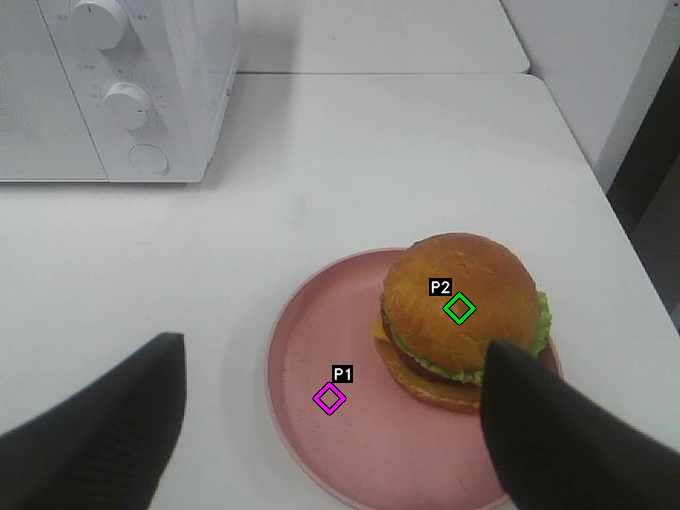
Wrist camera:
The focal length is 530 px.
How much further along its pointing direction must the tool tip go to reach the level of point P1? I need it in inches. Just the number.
8.0
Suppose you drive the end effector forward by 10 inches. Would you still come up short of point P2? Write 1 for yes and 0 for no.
0
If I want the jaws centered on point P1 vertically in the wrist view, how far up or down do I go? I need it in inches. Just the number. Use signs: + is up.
-6.5
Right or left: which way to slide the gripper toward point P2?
right
